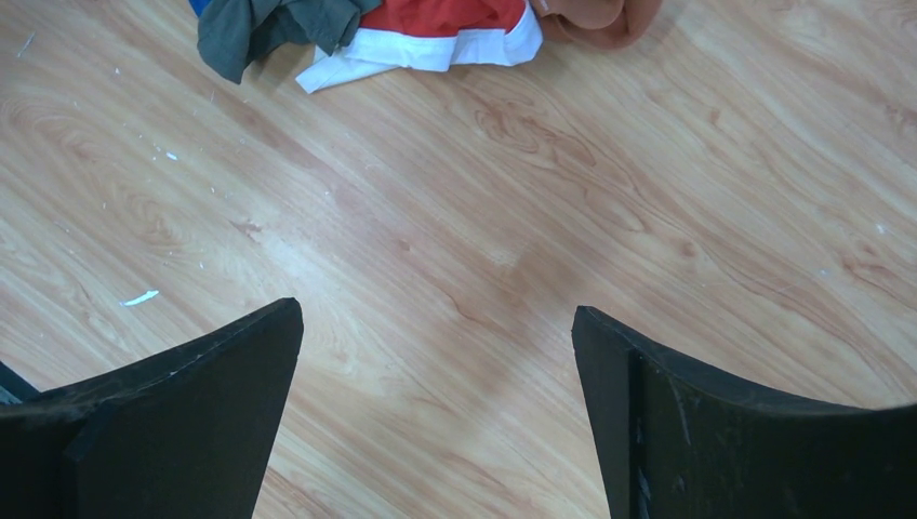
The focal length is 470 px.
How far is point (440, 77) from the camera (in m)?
0.30
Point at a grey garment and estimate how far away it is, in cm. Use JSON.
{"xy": [247, 27], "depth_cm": 26.4}
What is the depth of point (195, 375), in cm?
8.9
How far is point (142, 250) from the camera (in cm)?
33.2
